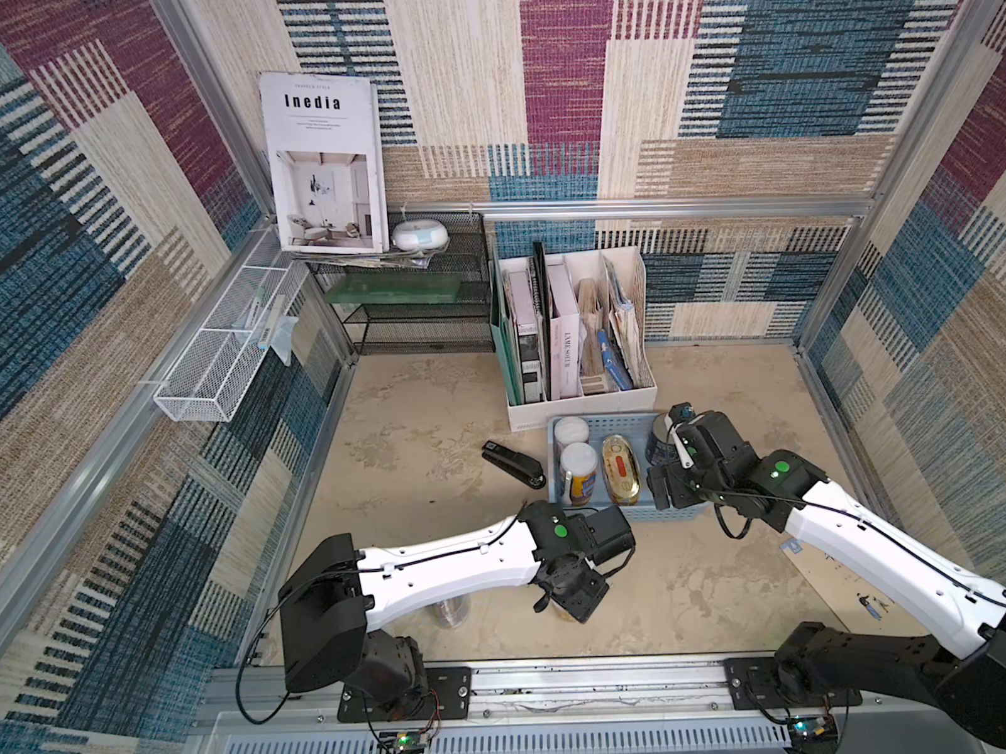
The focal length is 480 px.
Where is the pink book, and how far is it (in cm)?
(563, 299), 96.4 cm
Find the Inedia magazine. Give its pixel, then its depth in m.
(329, 153), 0.783 m
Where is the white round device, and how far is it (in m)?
(409, 234), 0.897 m
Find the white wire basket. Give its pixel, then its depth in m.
(204, 384), 0.711 m
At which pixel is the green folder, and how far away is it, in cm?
(506, 338), 86.7 cm
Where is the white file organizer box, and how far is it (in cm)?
(580, 327), 95.8 cm
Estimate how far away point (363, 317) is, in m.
1.174
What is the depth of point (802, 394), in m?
1.138
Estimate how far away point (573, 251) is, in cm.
106.3
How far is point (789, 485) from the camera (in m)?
0.532
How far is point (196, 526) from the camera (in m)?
0.749
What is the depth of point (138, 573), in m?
0.644
